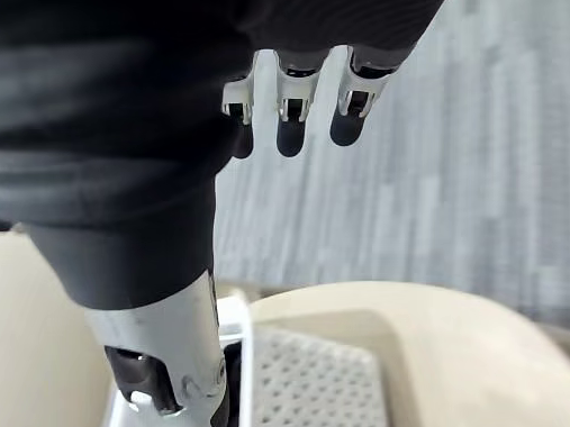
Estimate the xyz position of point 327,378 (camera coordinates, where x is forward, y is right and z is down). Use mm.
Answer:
(220, 28, 108)

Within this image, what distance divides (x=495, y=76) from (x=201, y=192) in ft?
2.561

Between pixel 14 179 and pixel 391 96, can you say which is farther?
pixel 391 96

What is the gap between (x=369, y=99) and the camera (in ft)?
0.501

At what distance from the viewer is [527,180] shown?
23.54 inches

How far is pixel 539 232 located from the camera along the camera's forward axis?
0.564 m

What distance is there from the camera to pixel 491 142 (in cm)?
66.0

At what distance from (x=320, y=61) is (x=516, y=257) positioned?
1.935 feet

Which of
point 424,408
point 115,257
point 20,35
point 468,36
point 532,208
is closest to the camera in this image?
point 20,35

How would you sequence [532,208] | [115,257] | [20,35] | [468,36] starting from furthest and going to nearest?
[468,36] → [532,208] → [115,257] → [20,35]

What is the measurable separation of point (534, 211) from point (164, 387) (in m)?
0.637

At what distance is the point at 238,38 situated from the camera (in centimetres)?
6.1

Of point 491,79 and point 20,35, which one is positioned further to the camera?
point 491,79

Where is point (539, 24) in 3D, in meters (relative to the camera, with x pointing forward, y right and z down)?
(0.654, 0.446, -0.334)

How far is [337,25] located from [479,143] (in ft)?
2.272

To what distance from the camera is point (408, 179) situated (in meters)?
0.768

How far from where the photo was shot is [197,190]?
6.8cm

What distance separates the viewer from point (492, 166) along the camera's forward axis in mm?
645

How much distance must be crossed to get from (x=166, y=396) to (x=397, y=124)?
2.669 feet

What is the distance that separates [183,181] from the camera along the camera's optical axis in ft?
0.203

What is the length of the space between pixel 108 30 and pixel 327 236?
0.856 m

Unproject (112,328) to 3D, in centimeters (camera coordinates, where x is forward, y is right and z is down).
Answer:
(9.5, -5.1, 3.4)

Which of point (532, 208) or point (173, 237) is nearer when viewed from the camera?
point (173, 237)
